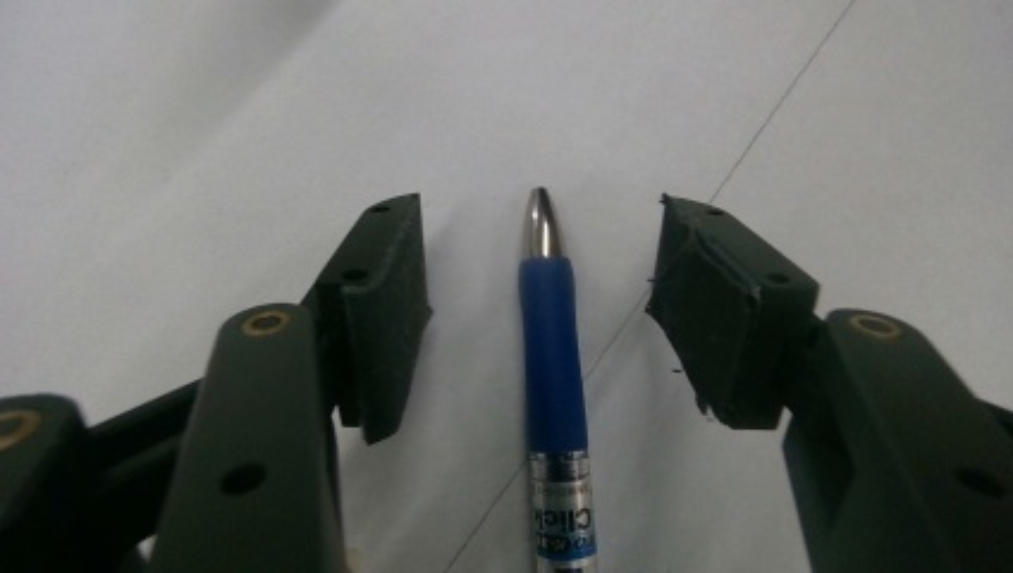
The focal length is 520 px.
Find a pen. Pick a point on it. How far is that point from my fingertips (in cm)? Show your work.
Where the fingertips would meet: at (529, 264), depth ≈ 10.8 cm
Pen: at (557, 421), depth ≈ 10.0 cm
Ahead = object depth - fingertip depth = 10.0 - 10.8 = -0.8 cm
Right of the fingertips ≈ 0.5 cm
Down from the fingertips ≈ 3.1 cm
Total distance = √(ahead² + right² + down²) = √((-0.8)² + 0.5² + 3.1²) = 3.2 cm
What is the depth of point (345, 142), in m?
0.118
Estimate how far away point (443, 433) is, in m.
0.109
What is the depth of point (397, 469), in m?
0.107
